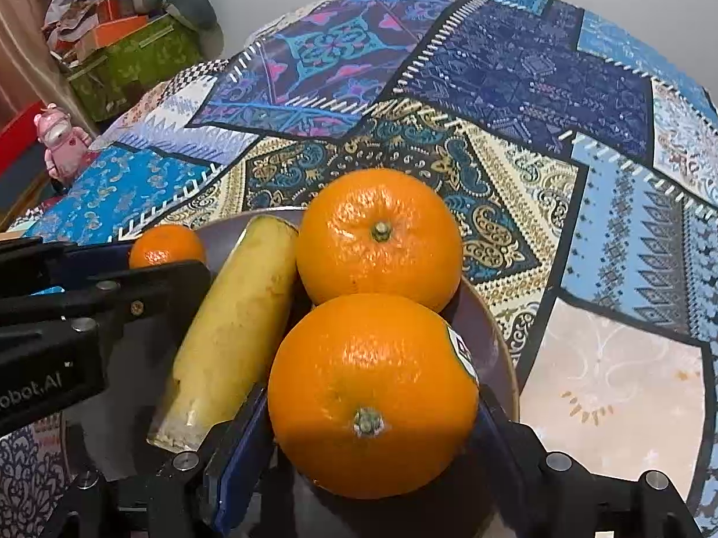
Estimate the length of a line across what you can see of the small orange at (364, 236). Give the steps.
Actual span ≈ 6.4 cm
Edges: (299, 232), (461, 243)
Span in pixels = √((461 − 299)² + (243 − 232)²) = 162 px
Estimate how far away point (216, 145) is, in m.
0.265
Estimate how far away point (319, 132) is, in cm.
24.5
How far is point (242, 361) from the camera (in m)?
0.117
